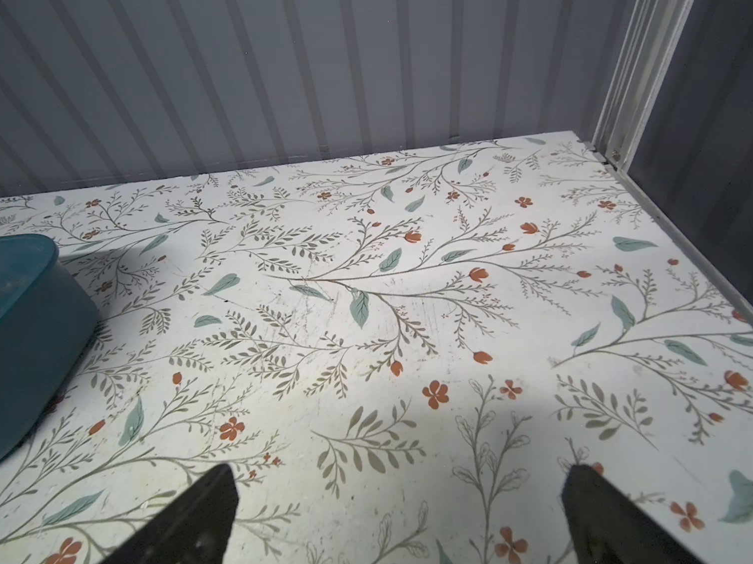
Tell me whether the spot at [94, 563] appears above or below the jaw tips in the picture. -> In the picture, the spot at [94, 563] is below the jaw tips.
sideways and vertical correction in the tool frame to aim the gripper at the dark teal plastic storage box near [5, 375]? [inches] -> Go 9.3 in left and 1.6 in down.
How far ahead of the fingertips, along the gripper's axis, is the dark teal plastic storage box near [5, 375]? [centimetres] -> Close to 9.2 cm.
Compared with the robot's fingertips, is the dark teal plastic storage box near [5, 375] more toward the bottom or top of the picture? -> The dark teal plastic storage box near [5, 375] is nearer the top of the picture than the robot's fingertips.
